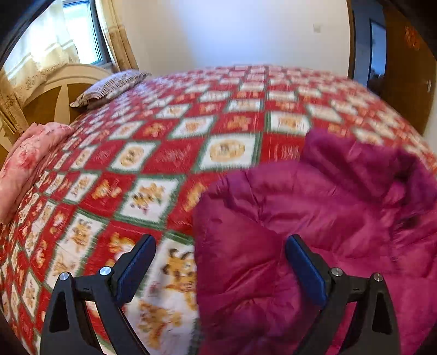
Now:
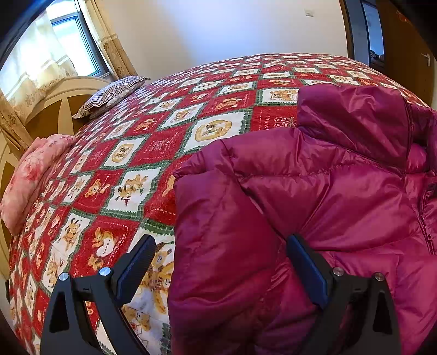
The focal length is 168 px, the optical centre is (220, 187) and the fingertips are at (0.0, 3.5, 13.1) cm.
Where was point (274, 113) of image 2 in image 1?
[282, 141]
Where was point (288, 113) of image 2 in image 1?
[293, 143]
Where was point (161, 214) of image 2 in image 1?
[187, 227]
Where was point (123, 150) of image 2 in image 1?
[133, 154]
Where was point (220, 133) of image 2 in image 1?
[235, 156]
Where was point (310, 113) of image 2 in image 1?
[316, 154]
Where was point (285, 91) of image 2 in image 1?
[291, 119]
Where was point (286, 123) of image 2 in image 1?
[292, 152]
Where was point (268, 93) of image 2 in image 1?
[276, 119]
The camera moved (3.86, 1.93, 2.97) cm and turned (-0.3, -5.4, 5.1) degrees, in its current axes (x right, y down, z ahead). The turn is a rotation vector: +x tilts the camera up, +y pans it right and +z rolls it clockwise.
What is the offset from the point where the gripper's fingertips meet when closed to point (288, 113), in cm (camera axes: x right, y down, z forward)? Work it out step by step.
Same point in image 1: (293, 143)
Lens distortion: too large to triangulate
Depth ≈ 19.6 cm
Right of the camera ≈ 9.0 cm
Down from the camera ≈ -9.9 cm
Offset = (right, down, depth) - fingertips = (9.0, -9.9, 19.6) - (0.0, 3.5, 13.1) = (9.0, -13.4, 6.5) cm
Between the fingers? no
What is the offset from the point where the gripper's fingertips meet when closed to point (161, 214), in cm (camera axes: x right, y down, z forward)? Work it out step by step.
Same point in image 1: (187, 227)
Lens distortion: small
Without the rotation = (187, 227) rotated by (0.3, 5.4, -5.1) degrees = (207, 228)
Shift in x = 207 - 161 = 46 px
Pixels from centre = 207 - 220 = -13 px
Depth = (focal length * move right - pixels from centre * move ahead) / shift = (168 * 3.86 - (-13) * 2.97) / 46 = (648.48 - (-38.61)) / 46 = 687.09 / 46 = 14.9 cm
Right of the camera ≈ -5.5 cm
Down from the camera ≈ 2.5 cm
Offset = (right, down, depth) - fingertips = (-5.5, 2.5, 14.9) - (0.0, 3.5, 13.1) = (-5.5, -1.0, 1.8) cm
Between the fingers? no
